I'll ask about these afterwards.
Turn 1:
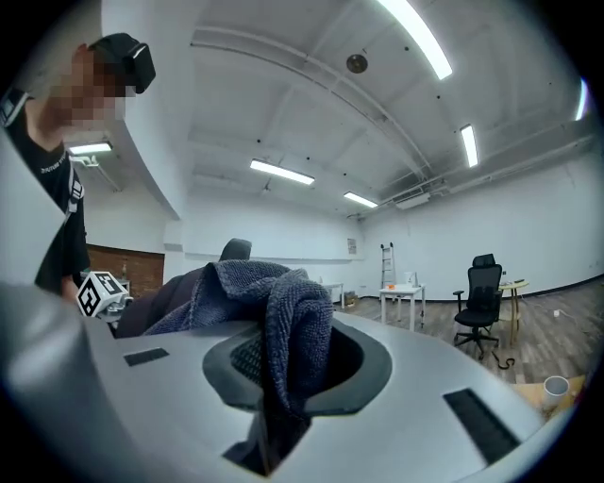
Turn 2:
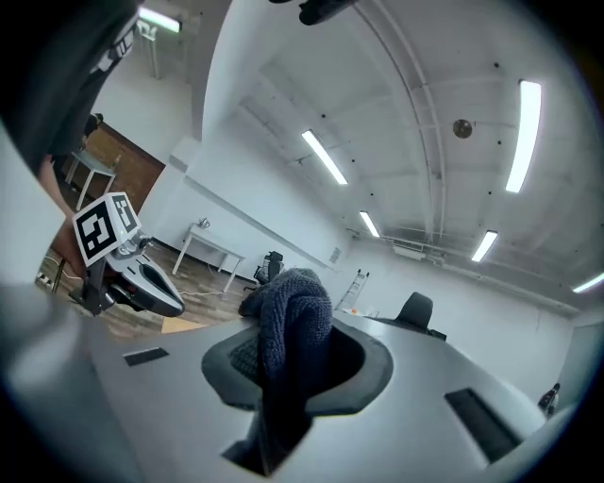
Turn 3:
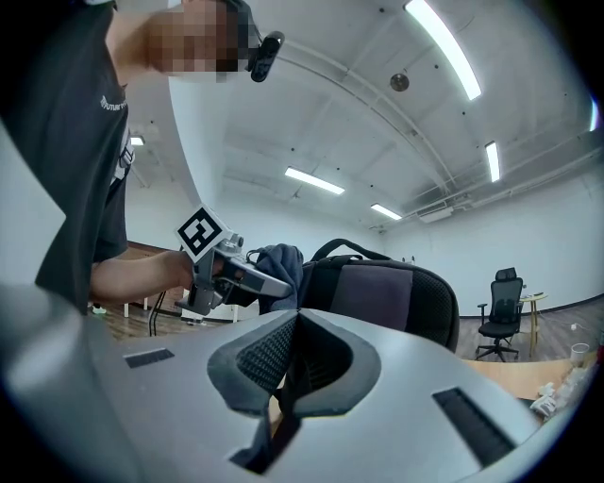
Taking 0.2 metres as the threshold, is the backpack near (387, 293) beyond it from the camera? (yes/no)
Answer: no
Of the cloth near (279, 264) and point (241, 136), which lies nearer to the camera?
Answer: The cloth near (279, 264) is nearer the lens.
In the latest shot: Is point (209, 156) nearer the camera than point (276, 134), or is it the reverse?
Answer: That's point (209, 156).
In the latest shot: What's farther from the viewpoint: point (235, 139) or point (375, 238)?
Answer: Point (375, 238) is the farther one.
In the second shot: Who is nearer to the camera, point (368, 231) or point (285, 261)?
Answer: Point (285, 261) is nearer.
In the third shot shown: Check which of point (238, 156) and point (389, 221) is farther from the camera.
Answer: Point (389, 221) is further away.
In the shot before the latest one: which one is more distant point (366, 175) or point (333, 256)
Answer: Point (333, 256).
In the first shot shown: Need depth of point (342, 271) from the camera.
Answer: 4.54 metres or so.
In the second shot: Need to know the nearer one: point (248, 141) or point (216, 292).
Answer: Looks like point (216, 292).
